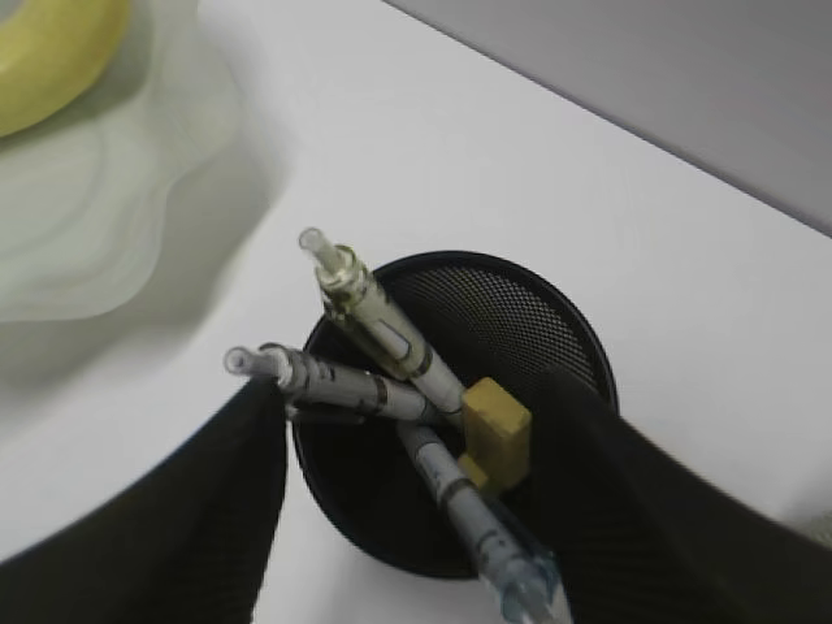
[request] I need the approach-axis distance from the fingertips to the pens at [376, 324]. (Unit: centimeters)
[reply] About 4cm, forward only.
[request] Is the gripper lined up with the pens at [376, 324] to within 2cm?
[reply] yes
